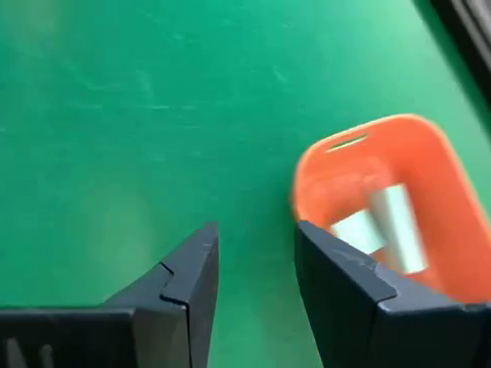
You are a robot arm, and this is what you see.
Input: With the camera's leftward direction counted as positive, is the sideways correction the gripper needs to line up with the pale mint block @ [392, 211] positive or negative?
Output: negative
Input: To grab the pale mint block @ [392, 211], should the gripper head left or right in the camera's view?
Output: right
